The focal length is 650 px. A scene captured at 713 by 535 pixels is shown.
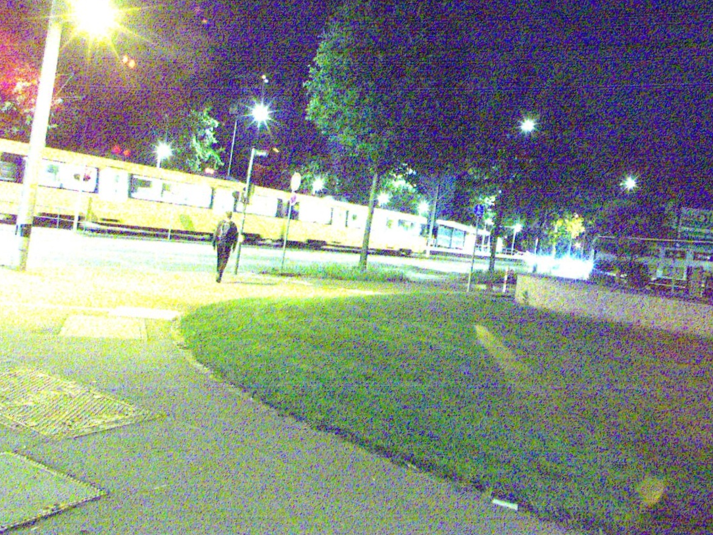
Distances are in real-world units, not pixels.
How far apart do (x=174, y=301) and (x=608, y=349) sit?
718 centimetres

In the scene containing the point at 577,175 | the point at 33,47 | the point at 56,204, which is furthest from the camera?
the point at 33,47

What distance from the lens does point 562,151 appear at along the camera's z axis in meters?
36.9

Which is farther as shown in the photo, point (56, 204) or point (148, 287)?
point (56, 204)

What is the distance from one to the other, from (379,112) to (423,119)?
153 centimetres

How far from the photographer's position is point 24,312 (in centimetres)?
849

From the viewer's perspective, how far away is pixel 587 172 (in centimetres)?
4278

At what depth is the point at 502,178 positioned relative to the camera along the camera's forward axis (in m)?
36.5

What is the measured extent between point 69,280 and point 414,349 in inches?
344

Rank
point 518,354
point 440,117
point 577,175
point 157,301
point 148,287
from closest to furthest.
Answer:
point 518,354 → point 157,301 → point 148,287 → point 440,117 → point 577,175

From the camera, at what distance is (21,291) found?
33.5 feet

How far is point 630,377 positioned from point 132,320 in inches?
243

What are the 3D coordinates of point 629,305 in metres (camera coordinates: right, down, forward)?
(3.24, 0.42, 7.75)

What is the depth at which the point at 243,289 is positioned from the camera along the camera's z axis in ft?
47.6

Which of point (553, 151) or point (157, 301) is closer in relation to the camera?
point (157, 301)

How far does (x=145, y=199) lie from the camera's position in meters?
33.4

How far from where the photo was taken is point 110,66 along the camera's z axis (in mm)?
70222

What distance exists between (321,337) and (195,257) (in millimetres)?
19400

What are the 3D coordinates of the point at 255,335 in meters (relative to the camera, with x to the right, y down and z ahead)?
(-1.18, 0.76, 7.58)

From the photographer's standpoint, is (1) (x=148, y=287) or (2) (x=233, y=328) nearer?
(2) (x=233, y=328)

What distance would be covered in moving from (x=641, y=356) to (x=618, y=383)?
0.79 m

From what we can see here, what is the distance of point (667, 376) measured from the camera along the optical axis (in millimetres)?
5894

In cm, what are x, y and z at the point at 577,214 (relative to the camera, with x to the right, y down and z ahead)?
(1509, -348, 4436)
